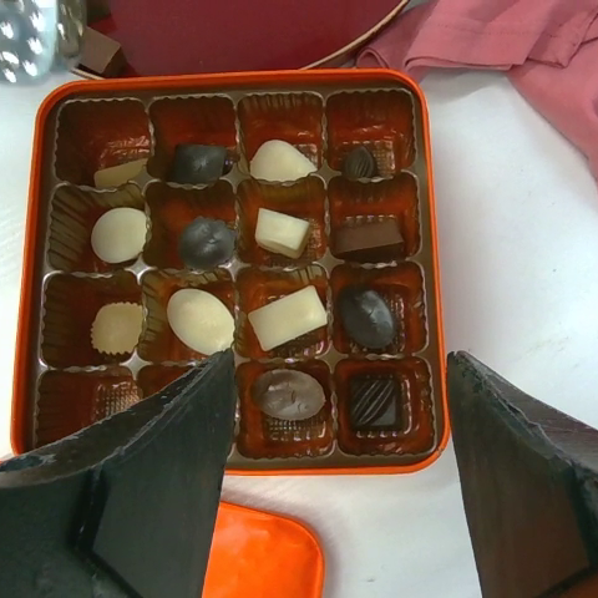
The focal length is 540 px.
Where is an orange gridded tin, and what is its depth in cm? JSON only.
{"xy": [115, 121], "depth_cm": 27.1}
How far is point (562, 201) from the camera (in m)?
0.30
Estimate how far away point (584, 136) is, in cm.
28.7
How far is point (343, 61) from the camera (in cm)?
29.7
